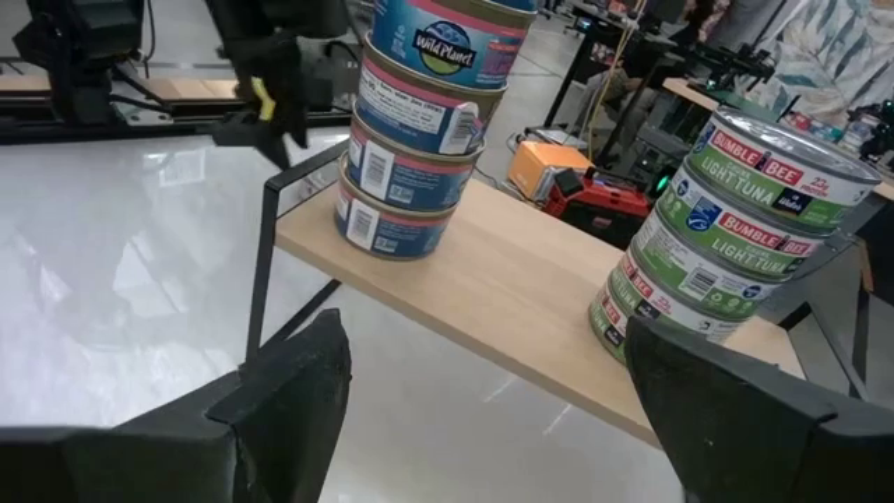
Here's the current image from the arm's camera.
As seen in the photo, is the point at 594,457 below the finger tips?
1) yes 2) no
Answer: 1) yes
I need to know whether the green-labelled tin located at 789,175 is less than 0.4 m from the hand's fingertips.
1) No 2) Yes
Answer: 2) Yes
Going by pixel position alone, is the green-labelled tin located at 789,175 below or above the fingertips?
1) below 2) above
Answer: 2) above
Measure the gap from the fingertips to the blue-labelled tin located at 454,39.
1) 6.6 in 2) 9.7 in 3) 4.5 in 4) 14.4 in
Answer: 1) 6.6 in
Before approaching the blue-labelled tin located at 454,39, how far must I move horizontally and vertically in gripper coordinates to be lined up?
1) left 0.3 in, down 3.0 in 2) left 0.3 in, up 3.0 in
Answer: 2) left 0.3 in, up 3.0 in
